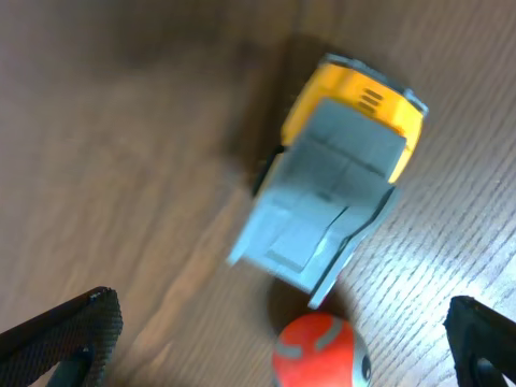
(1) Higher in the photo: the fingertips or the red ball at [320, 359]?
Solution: The fingertips
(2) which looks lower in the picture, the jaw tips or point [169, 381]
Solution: Point [169, 381]
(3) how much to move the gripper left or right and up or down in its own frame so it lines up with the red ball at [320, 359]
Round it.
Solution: Right 2 cm, down 8 cm
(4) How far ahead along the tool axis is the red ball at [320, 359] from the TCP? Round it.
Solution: Approximately 6 cm
